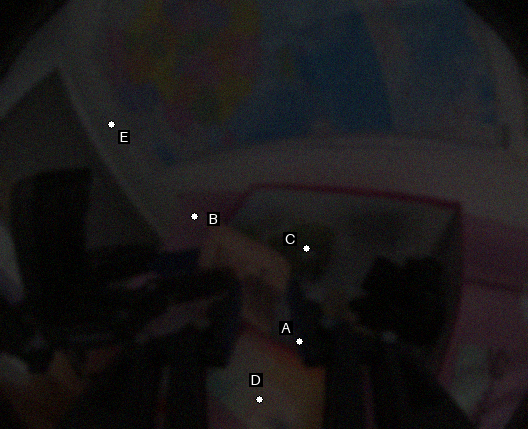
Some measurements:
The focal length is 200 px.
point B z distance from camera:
53.6 centimetres
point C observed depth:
24.0 centimetres
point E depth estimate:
63.7 centimetres
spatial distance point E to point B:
69.4 centimetres
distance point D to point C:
17.5 centimetres
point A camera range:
7.4 centimetres
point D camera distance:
13.3 centimetres
